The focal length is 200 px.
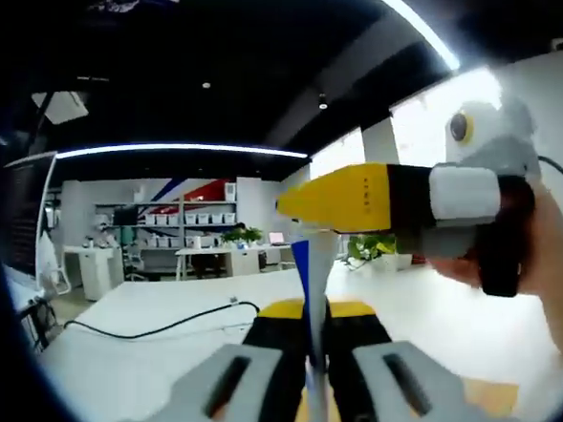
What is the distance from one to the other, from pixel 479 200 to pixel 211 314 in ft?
1.898

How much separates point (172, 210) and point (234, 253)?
2890 mm

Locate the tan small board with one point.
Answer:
(489, 397)

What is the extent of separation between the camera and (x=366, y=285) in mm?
631

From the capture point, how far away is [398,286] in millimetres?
549

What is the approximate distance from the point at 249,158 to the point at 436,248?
16.482ft

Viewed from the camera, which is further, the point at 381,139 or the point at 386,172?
the point at 381,139

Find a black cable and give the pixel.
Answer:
(165, 331)

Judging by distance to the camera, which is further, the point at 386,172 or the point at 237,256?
the point at 237,256

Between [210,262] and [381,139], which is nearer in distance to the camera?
[381,139]

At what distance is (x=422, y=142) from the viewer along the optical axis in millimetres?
1991

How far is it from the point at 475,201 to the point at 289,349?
0.095 meters

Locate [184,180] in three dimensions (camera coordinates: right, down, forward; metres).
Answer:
(-2.616, -0.793, 4.929)

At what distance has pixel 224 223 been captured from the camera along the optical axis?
4938 mm

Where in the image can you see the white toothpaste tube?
[313,263]

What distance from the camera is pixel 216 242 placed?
3.452 meters

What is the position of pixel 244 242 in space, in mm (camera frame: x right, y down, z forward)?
(-592, 484, 3115)

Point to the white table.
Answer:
(124,360)

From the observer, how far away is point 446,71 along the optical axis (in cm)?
142.9

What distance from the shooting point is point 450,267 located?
0.312ft

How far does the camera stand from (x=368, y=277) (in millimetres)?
746
